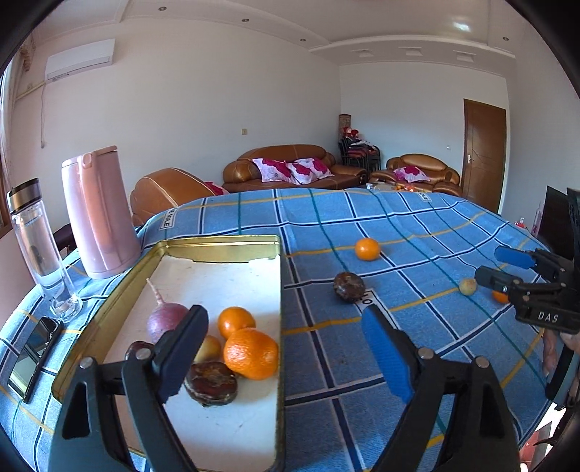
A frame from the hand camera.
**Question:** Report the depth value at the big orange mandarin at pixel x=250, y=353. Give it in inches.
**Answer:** about 5.8 in

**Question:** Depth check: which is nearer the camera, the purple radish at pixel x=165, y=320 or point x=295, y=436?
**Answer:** point x=295, y=436

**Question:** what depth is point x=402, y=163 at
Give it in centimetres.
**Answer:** about 322.3 cm

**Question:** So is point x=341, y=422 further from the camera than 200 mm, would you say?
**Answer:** no

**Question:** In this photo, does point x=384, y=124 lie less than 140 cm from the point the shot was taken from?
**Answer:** no

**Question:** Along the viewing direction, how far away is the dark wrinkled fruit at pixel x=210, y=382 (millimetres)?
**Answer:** about 132 mm

